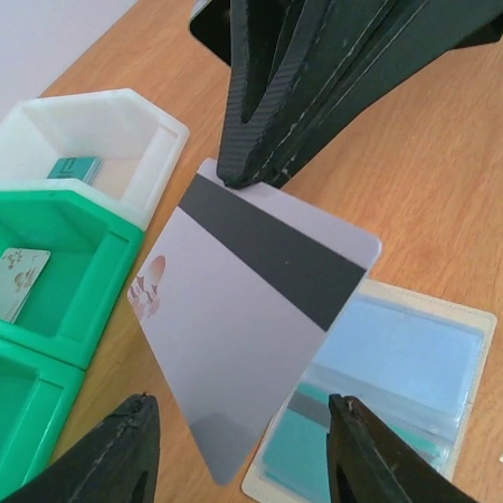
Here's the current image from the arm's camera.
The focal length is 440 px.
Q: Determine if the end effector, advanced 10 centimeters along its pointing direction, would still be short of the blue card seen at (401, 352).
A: Yes
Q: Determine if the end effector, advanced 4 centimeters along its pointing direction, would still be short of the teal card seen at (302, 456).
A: Yes
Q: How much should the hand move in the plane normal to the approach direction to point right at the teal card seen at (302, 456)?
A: 34 millimeters to the right and 141 millimeters down
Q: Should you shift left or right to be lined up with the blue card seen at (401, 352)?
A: Right
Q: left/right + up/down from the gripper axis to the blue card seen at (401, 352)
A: 97 millimeters to the right and 94 millimeters down
